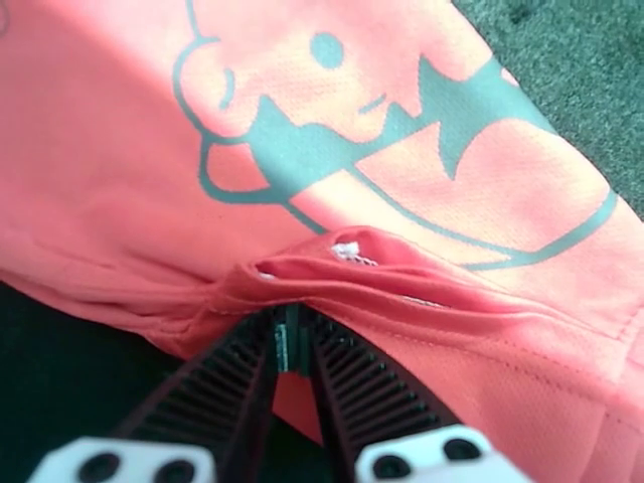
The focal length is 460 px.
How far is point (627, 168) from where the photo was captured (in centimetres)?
14.3

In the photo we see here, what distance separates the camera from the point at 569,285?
0.442ft

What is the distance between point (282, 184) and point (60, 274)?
2.61 inches

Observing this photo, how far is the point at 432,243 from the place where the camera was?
134 mm

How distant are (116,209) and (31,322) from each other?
0.059 meters

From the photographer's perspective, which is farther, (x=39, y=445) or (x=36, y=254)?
(x=39, y=445)

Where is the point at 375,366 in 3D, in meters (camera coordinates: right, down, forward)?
(0.013, 0.029, 0.100)

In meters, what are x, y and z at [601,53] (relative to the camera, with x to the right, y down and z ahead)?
(0.085, -0.054, 0.136)

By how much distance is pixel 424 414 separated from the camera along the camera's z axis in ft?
0.281

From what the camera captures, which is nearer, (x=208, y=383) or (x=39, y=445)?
(x=208, y=383)

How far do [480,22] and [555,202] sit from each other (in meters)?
0.058

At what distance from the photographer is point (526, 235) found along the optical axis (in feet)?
0.440

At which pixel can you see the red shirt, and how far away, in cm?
(332, 130), 13.2 cm

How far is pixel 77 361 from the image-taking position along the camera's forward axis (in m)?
0.157

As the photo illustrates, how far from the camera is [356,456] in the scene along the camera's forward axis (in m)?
0.078

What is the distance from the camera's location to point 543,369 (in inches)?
4.99

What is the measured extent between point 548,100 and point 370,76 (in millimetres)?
55
